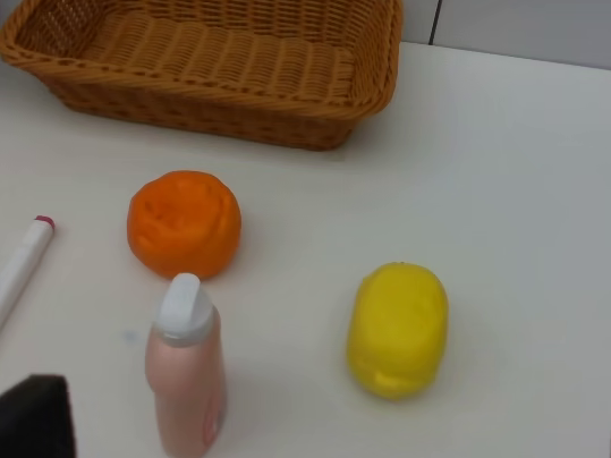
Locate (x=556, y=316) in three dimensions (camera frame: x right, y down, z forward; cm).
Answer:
(17.0, 6.0, 46.1)

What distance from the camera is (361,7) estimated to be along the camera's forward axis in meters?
0.623

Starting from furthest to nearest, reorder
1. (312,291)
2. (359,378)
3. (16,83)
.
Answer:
(16,83)
(312,291)
(359,378)

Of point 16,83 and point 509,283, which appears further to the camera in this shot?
point 16,83

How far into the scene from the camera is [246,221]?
505mm

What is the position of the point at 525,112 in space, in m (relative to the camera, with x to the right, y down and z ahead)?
(0.198, -0.104, 0.613)

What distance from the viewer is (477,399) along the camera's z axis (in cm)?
41.6

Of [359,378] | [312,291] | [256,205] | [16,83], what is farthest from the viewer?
[16,83]

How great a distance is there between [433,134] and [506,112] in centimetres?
7.8

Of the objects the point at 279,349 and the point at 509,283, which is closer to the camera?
the point at 279,349

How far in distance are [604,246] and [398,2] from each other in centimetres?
27.0

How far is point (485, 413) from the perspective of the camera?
0.411m

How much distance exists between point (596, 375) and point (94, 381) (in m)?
0.311

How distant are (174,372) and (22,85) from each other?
15.06 inches

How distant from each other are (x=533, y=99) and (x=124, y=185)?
14.63 inches

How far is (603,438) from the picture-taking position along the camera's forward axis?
1.325 ft

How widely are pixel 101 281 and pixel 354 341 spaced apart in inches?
7.09

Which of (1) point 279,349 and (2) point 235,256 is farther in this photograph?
(2) point 235,256

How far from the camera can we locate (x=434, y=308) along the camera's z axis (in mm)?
389

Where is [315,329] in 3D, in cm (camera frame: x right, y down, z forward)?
(0.7, 6.5, 44.4)

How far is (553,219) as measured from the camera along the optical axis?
1.718 feet

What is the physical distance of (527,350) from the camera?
17.40 inches

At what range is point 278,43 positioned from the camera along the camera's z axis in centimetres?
64.1
